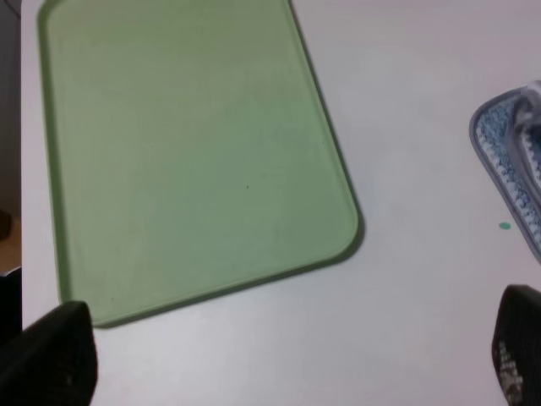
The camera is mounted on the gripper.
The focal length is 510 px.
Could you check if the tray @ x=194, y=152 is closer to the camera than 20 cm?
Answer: No
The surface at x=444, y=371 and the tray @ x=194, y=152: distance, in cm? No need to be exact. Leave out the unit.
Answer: 28
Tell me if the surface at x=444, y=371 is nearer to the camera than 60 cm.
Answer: Yes
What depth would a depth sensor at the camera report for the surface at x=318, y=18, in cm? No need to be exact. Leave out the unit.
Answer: 52
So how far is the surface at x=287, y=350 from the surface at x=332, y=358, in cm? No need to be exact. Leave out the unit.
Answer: 4
